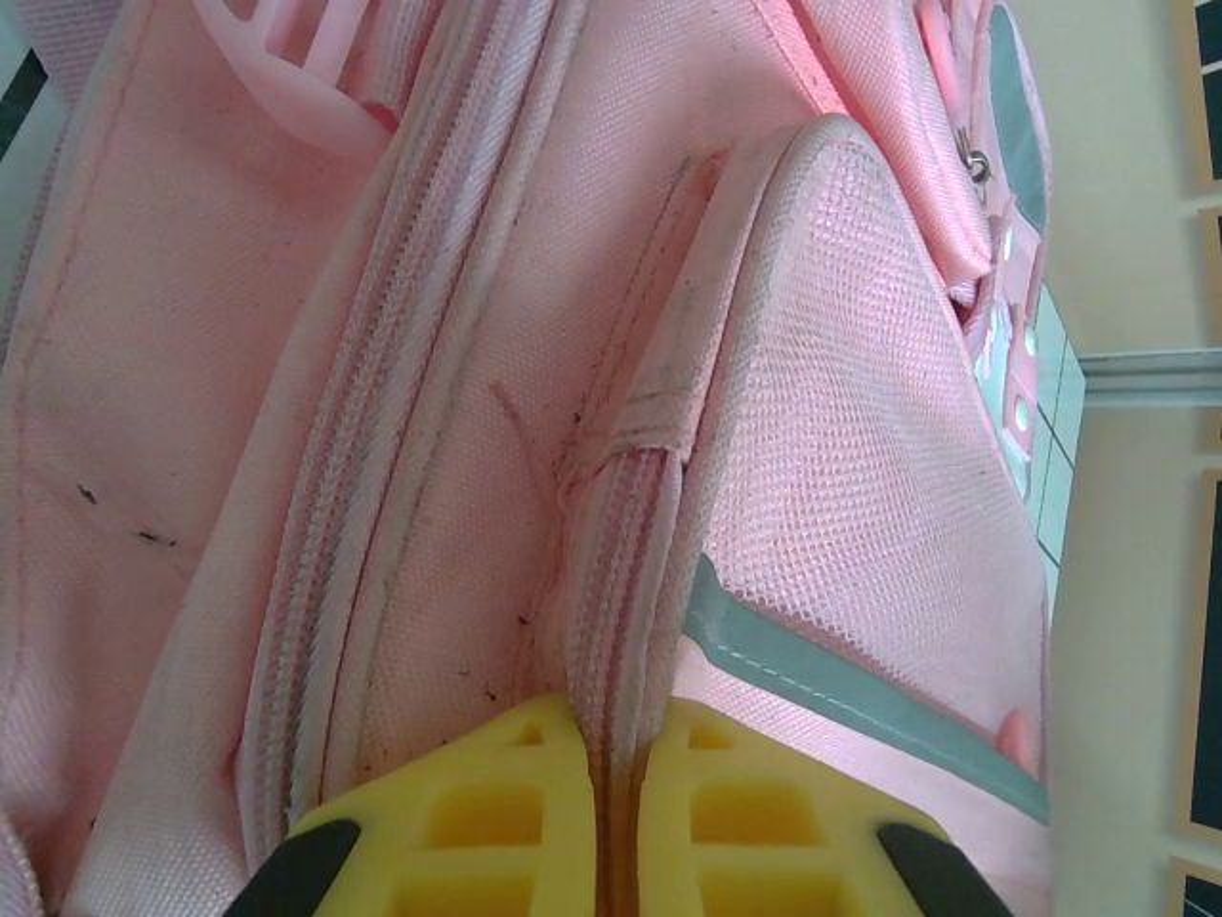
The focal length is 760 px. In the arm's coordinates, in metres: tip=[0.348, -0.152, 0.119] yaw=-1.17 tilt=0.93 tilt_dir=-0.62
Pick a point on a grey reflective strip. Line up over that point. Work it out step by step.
Grey reflective strip: at (739, 640)
Spot straight below the gripper: (533, 709)
Offset right in the image ~ 0.018 m
Offset up in the image ~ 0.010 m
Image right, in the arm's axes = (cos(yaw), sin(yaw)) = (cos(-1.17), sin(-1.17)) = (0.390, -0.921)
Image up, in the arm's axes = (-sin(yaw), cos(yaw)) = (0.921, 0.390)
Move = offset right * image right + offset up * image up = 0.018 * (0.390, -0.921) + 0.010 * (0.921, 0.390) = (0.016, -0.013) m
Target = tip + move = (0.348, -0.152) + (0.016, -0.013) = (0.364, -0.165) m
Length of the move = sqrt(0.016**2 + (-0.013)**2) = 0.021 m
Lined up already (within 0.02 m)? 0.021 >= 0.02, so no
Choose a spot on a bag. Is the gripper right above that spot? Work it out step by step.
Bag: at (579, 392)
Spot straight below the gripper: (533, 709)
Offset right in the image ~ 0.009 m
Offset up in the image ~ 0.044 m
Image right, in the arm's axes = (cos(yaw), sin(yaw)) = (cos(-1.17), sin(-1.17)) = (0.390, -0.921)
Image up, in the arm's axes = (-sin(yaw), cos(yaw)) = (0.921, 0.390)
Move = offset right * image right + offset up * image up = 0.009 * (0.390, -0.921) + 0.044 * (0.921, 0.390) = (0.044, 0.009) m
Target = tip + move = (0.348, -0.152) + (0.044, 0.009) = (0.392, -0.143) m
Length of the move = sqrt(0.044**2 + 0.009**2) = 0.045 m
Lined up (within 0.02 m)? 0.045 >= 0.02, so no
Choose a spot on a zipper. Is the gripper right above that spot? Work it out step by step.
Zipper: at (455, 132)
Spot straight below the gripper: (533, 709)
Offset right in the image ~ -0.010 m
Offset up in the image ~ 0.077 m
Image right, in the arm's axes = (cos(yaw), sin(yaw)) = (cos(-1.17), sin(-1.17)) = (0.390, -0.921)
Image up, in the arm's axes = (-sin(yaw), cos(yaw)) = (0.921, 0.390)
Move = offset right * image right + offset up * image up = -0.010 * (0.390, -0.921) + 0.077 * (0.921, 0.390) = (0.067, 0.039) m
Target = tip + move = (0.348, -0.152) + (0.067, 0.039) = (0.415, -0.113) m
Length of the move = sqrt(0.067**2 + 0.039**2) = 0.078 m
Lined up (within 0.02 m)? 0.078 >= 0.02, so no
